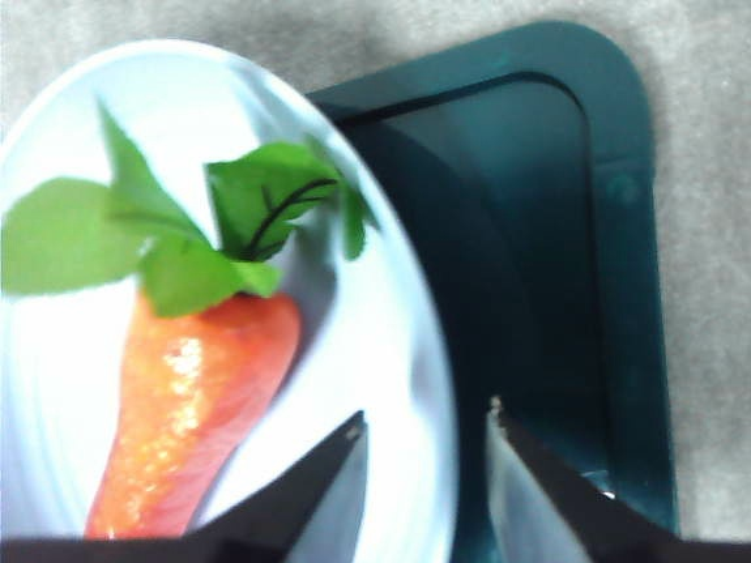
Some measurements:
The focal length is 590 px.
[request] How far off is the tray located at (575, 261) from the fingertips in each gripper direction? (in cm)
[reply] 3.2 centimetres to the right / 3.5 centimetres up / 2.1 centimetres forward
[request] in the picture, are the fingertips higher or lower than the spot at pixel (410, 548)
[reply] higher
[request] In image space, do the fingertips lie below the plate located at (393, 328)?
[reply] yes
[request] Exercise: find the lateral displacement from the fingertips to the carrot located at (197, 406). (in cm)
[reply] 5.5 centimetres to the left
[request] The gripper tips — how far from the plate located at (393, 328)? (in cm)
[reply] 3.4 centimetres
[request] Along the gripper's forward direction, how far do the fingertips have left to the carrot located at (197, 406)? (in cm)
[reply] 1.8 centimetres
